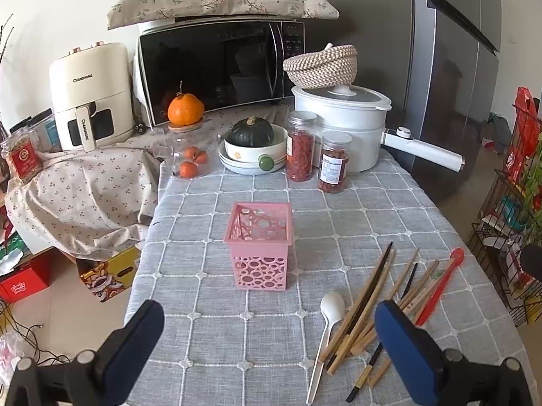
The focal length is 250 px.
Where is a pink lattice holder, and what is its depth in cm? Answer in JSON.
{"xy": [259, 230], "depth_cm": 35.5}
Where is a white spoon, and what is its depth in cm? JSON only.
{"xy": [332, 305], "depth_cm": 30.7}
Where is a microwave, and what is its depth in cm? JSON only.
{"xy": [228, 62], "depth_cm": 52.5}
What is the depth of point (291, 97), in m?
0.718
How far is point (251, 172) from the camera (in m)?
0.548
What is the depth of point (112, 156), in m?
0.535
